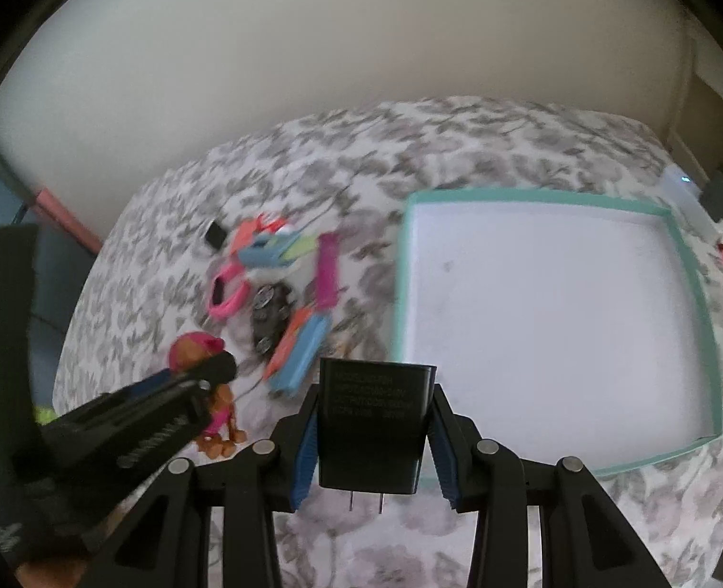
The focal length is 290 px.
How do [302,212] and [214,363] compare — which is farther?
[302,212]

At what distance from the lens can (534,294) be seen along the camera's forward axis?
20.7cm

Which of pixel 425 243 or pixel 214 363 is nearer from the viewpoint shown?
pixel 214 363

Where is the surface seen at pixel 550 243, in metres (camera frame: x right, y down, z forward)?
(0.169, -0.049, 0.222)

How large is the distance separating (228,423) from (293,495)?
11.5 cm

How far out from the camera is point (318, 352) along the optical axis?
9.22 inches

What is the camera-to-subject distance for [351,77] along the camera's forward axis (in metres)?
0.415

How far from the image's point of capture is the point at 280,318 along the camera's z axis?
253mm

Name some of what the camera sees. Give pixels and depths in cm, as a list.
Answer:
- magenta comb [327,270]: 26.9 cm
- shallow teal-rimmed white box [547,313]: 19.6 cm
- dark remote [271,313]: 24.6 cm
- black plug adapter [374,428]: 9.5 cm
- small black square [215,234]: 34.6 cm
- floral bedspread [319,160]: 37.5 cm

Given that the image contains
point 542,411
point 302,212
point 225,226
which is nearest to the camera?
point 542,411

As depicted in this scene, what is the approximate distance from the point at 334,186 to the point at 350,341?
0.196 m

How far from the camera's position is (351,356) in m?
0.232

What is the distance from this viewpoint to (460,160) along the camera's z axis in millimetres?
295

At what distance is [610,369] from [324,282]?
257 millimetres

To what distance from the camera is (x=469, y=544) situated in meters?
0.136

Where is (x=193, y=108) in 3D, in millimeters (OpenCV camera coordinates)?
(-384, -429, 488)

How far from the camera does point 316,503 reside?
0.181m

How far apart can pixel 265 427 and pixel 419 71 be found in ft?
1.777
